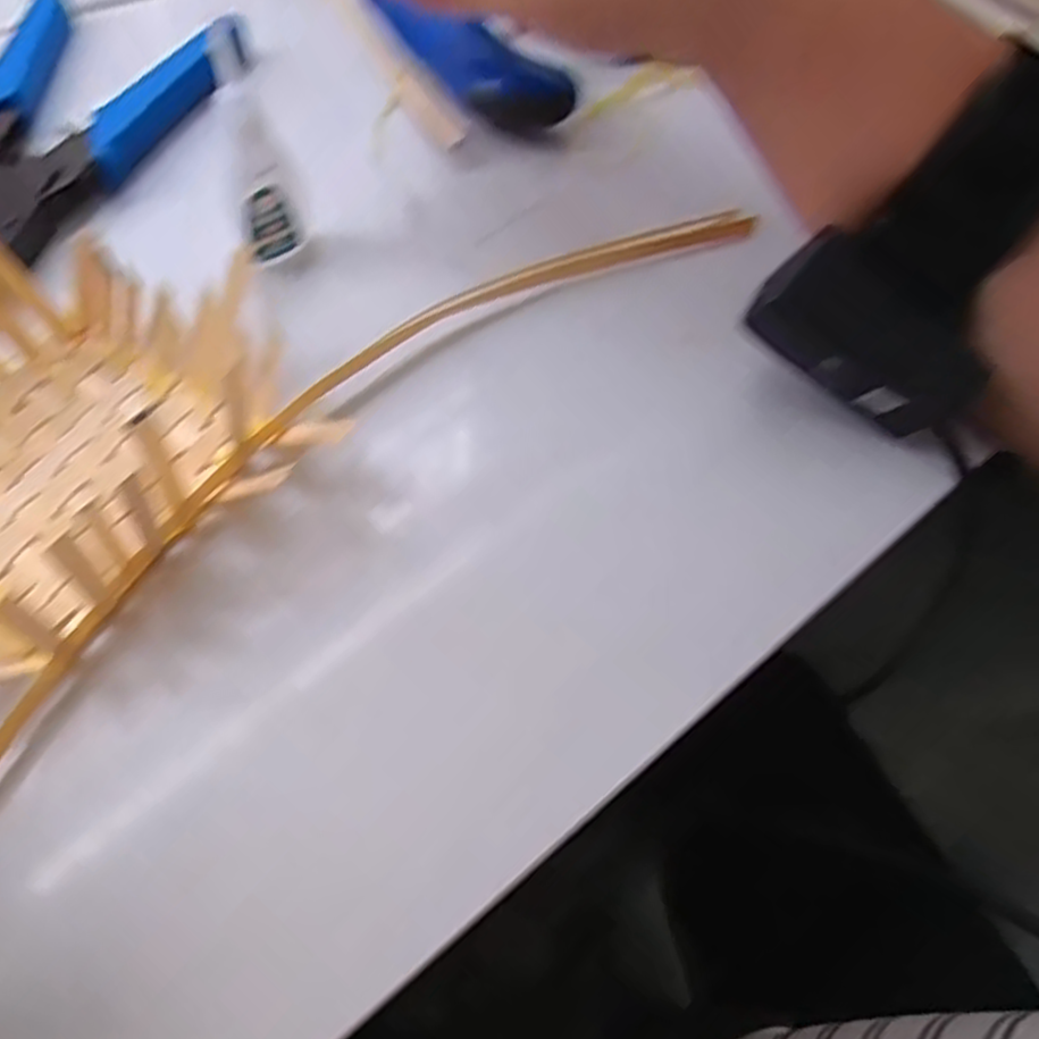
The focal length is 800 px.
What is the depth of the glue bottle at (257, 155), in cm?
28.7
